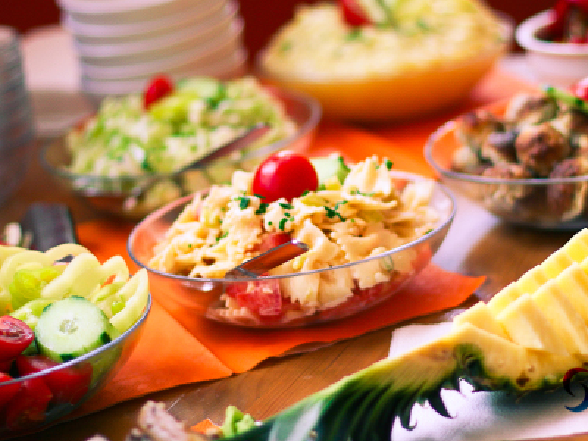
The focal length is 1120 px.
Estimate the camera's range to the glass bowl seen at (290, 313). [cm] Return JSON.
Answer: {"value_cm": 77.0}
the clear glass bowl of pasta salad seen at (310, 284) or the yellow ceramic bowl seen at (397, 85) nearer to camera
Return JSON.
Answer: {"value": "clear glass bowl of pasta salad"}
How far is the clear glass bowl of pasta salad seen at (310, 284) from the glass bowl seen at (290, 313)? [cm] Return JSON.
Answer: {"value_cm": 3.1}
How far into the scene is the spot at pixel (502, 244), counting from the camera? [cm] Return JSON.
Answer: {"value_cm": 88.3}
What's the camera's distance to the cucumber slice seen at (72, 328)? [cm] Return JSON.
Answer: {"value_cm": 69.3}
